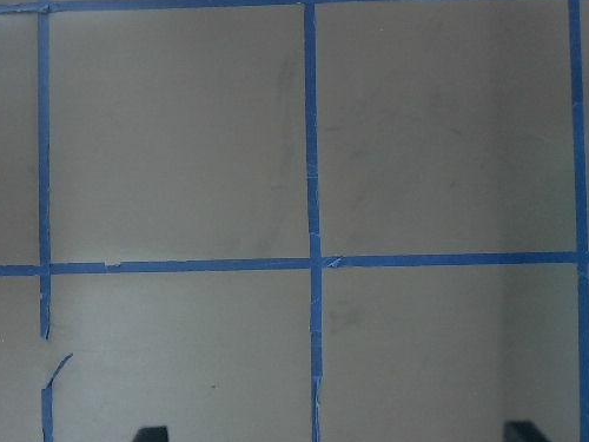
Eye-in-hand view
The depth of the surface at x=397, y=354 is 487mm.
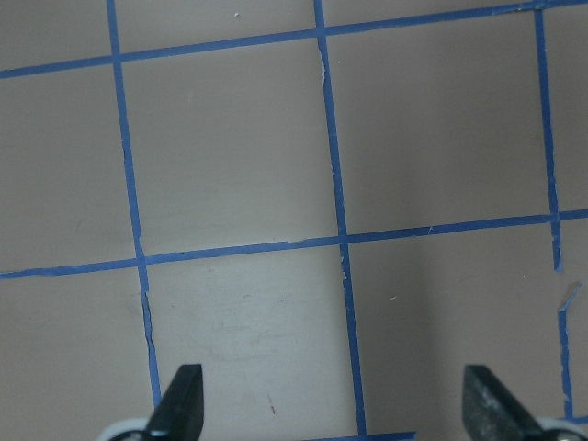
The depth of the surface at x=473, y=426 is 136mm.
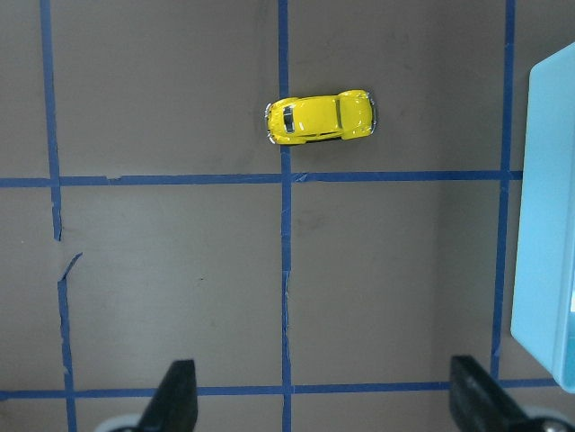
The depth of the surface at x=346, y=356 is 473mm.
